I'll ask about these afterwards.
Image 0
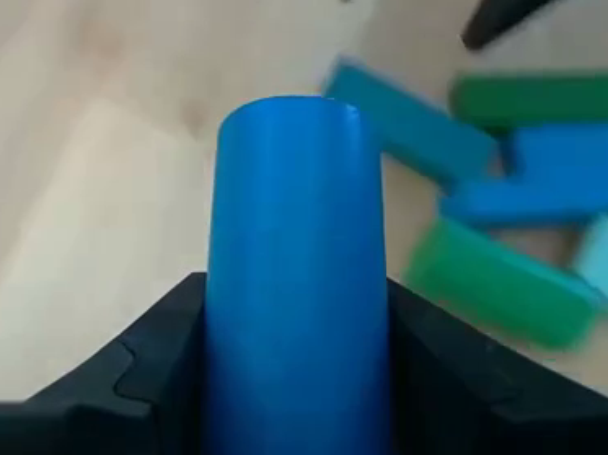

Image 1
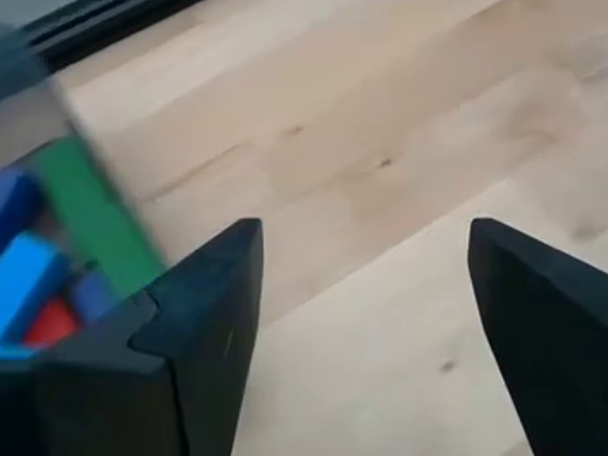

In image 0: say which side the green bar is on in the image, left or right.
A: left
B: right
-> B
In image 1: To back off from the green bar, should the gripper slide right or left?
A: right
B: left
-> A
